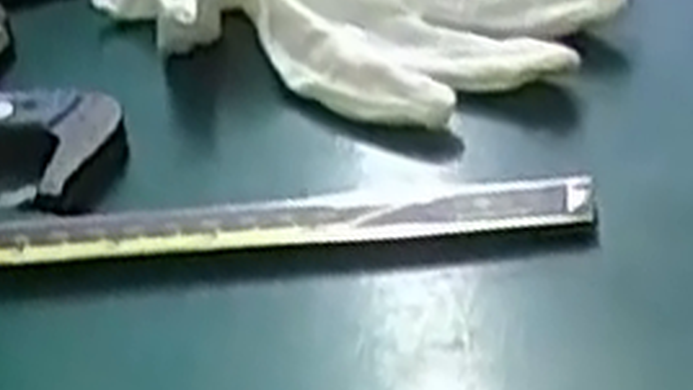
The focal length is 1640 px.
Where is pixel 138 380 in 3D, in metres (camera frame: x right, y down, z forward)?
(-0.048, 0.043, 0.381)

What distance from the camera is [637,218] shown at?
15.75 inches

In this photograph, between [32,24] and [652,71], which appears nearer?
[652,71]

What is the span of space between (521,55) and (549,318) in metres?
0.096

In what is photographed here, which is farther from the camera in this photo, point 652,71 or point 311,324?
point 652,71

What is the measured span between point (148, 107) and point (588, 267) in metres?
0.152

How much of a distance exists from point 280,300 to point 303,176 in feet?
0.198

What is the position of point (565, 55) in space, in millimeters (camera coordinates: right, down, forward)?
(59, -37, 438)

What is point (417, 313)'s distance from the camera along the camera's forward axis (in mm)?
388

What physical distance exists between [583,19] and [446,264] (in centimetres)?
9.8

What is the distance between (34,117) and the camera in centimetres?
45.0

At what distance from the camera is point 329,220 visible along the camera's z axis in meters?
0.413

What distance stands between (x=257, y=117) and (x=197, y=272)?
71 millimetres

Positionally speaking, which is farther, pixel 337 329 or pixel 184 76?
pixel 184 76

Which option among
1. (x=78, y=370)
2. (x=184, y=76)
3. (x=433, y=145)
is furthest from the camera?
(x=184, y=76)

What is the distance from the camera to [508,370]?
36.5 cm

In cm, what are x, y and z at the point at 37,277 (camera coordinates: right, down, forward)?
(-7.6, 2.0, 40.8)

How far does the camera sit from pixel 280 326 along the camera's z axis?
0.391 metres

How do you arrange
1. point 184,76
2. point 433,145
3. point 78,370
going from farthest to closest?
point 184,76 → point 433,145 → point 78,370

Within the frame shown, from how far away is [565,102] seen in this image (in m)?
0.441

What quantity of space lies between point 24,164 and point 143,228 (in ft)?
0.162

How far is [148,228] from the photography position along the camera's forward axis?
413 millimetres

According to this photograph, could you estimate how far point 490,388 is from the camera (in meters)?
0.363
